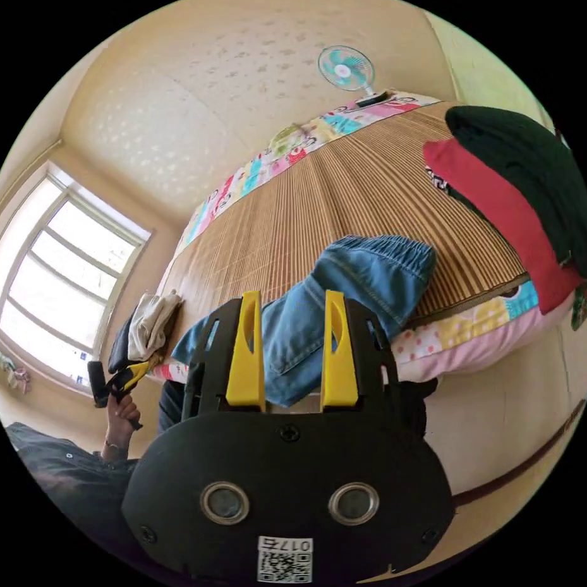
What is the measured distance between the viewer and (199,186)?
1.39 meters

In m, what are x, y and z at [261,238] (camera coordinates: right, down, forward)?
(-0.096, -0.164, 0.509)

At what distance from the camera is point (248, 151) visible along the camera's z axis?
3.789ft

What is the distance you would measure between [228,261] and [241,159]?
1.23m

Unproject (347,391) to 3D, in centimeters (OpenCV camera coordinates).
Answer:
(2.1, 3.8, 6.1)

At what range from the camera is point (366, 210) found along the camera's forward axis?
12.76 inches

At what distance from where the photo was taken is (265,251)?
465 millimetres

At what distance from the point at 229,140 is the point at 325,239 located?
4.747ft

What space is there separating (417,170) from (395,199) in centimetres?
12.3

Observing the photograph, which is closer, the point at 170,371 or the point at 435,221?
the point at 435,221

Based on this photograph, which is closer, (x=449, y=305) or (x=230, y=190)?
(x=449, y=305)

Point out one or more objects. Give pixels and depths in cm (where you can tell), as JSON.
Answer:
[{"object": "bed", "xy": [314, 201], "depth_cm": 44.2}, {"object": "fan", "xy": [345, 67]}, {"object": "blue jeans", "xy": [359, 284]}]

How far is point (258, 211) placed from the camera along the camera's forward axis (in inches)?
24.31

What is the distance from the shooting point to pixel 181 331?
0.57 m

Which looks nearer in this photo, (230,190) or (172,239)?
(230,190)

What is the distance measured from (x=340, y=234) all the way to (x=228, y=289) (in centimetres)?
33.4

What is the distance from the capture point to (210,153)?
113.9 cm

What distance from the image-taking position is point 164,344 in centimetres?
60.4
